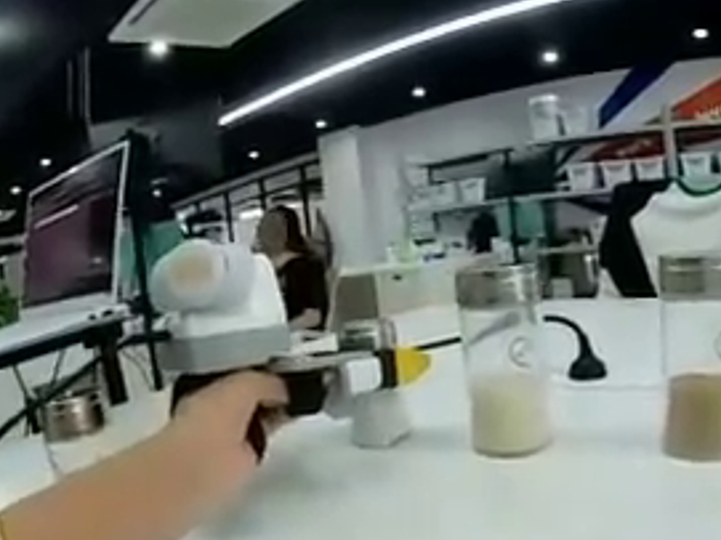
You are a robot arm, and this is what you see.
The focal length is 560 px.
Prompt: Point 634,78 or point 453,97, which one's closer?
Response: point 634,78

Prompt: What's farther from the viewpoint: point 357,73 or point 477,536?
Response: That would be point 357,73.

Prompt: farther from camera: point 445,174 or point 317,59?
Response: The more distant is point 445,174.

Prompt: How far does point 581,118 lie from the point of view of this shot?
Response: Roughly 5.21 meters.

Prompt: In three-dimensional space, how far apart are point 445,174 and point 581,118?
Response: Roughly 1.53 meters.

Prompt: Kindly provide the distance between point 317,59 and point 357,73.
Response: Roughly 0.87 meters in a straight line.

